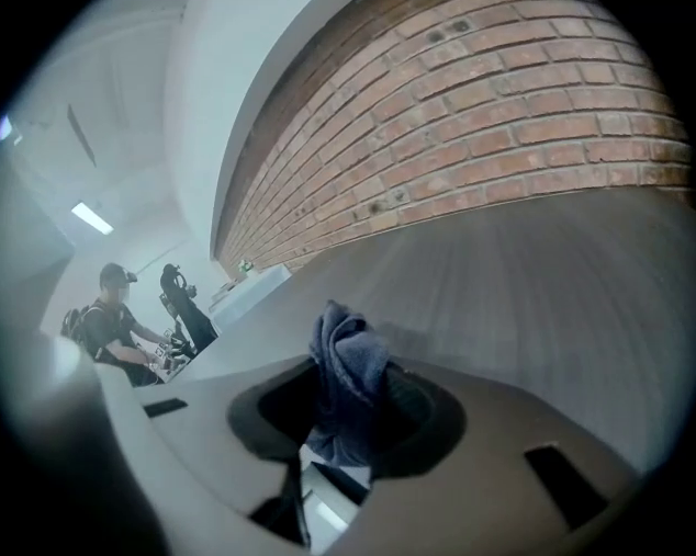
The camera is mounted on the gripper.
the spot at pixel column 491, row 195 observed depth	0.309 m.
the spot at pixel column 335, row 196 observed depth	0.585 m.
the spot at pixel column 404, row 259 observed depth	0.317 m.
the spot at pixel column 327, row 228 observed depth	0.710 m.
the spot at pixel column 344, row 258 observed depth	0.519 m.
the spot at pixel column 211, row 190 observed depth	0.898 m.
